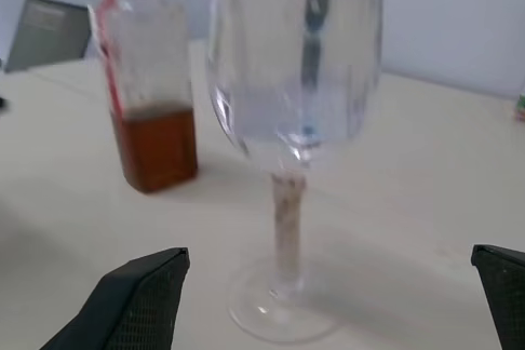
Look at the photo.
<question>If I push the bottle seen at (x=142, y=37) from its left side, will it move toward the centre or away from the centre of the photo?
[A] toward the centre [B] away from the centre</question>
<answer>A</answer>
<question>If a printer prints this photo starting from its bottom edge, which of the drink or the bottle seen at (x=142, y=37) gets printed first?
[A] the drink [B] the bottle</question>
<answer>A</answer>
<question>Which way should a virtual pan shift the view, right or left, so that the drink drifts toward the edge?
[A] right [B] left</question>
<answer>A</answer>
